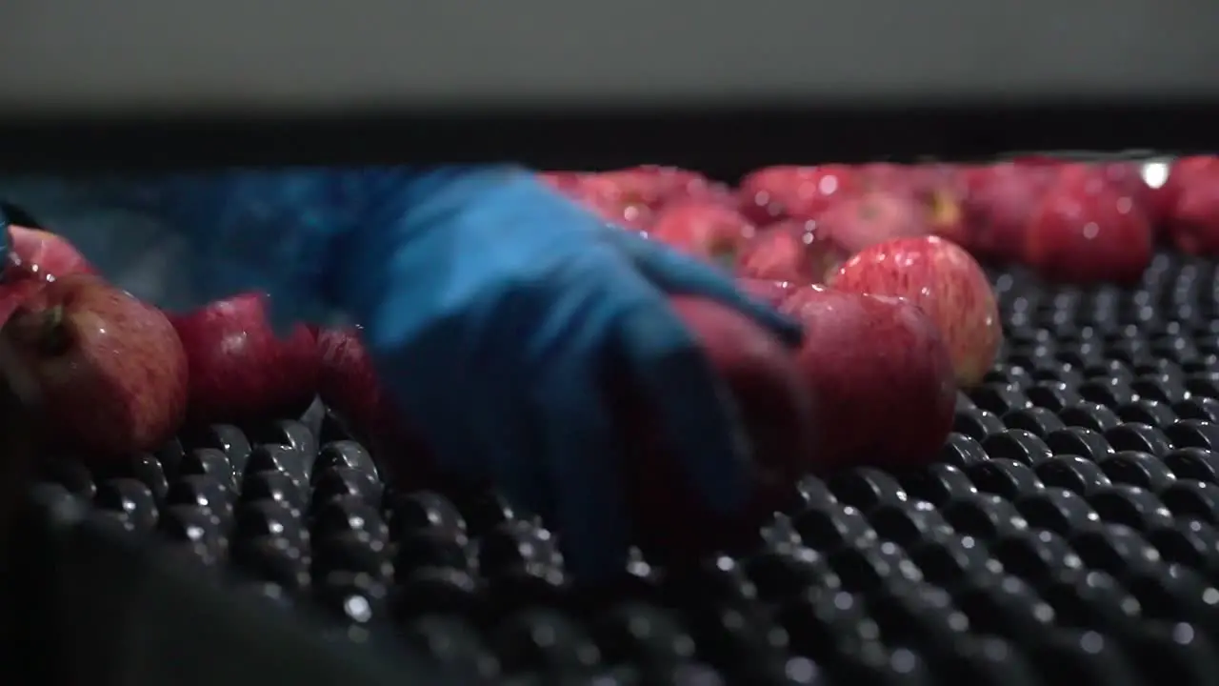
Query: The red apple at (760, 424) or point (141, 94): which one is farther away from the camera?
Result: red apple at (760, 424)
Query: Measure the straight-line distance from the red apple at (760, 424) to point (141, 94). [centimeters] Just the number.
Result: 21.2
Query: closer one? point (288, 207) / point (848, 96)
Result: point (848, 96)
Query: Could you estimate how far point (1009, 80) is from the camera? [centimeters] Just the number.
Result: 45.8
